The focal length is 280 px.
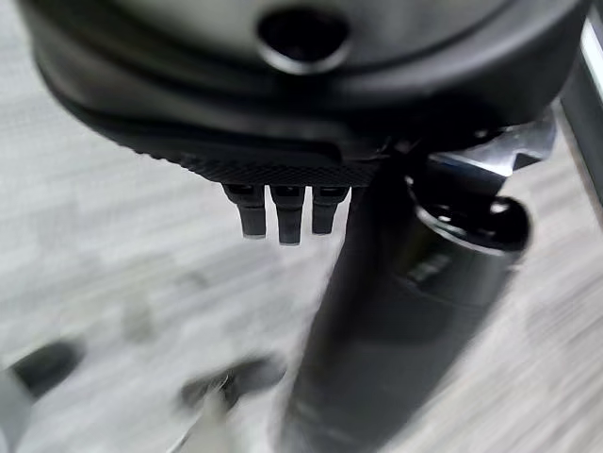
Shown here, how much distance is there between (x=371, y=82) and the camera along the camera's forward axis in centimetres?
4.9

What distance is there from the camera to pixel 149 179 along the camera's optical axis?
56.8 cm

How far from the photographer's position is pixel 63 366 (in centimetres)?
49.9

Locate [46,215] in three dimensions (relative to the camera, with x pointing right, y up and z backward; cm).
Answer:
(-48.7, 4.0, -51.6)

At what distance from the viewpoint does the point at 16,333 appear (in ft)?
1.589

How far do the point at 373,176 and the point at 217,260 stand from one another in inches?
22.34

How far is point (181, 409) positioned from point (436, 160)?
2.151 feet

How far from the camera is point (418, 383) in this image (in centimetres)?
6.5

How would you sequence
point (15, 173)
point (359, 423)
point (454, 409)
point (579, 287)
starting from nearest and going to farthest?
1. point (359, 423)
2. point (15, 173)
3. point (454, 409)
4. point (579, 287)

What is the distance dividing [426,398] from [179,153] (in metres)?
0.085

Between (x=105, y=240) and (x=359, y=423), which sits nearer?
(x=359, y=423)

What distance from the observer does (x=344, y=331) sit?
0.224ft

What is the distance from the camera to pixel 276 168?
7.9 cm

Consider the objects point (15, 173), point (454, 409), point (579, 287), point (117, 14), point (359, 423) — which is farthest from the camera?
point (579, 287)

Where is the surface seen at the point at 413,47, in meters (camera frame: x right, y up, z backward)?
(0.016, 0.031, -0.046)

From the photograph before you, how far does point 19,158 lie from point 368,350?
72.8 centimetres

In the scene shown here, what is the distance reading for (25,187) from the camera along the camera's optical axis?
511 millimetres

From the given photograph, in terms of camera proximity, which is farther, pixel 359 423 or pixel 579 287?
pixel 579 287

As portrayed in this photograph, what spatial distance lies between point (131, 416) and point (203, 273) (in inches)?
11.15

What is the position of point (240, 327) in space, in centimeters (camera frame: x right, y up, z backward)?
(-15.3, -18.3, -58.5)

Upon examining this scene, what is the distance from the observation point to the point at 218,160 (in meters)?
0.076

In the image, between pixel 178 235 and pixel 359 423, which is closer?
pixel 359 423
